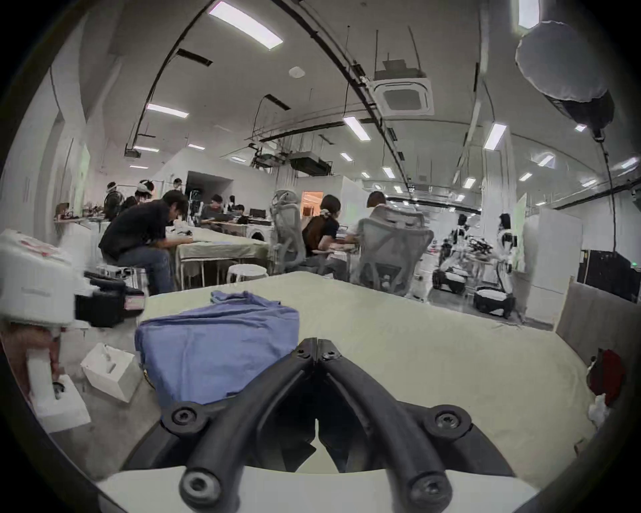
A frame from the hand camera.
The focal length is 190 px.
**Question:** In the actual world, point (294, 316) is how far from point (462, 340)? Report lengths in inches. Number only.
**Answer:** 27.4

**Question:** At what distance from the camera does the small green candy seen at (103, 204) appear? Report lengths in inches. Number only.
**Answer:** Not in the image.

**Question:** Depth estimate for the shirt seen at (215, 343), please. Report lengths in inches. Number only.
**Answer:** 17.9

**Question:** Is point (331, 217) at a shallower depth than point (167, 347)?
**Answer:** Nope.

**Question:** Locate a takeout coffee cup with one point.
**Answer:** Can't see any takeout coffee cup.

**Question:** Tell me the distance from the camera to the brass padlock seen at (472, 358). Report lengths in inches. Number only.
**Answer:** Brass padlock not visible.

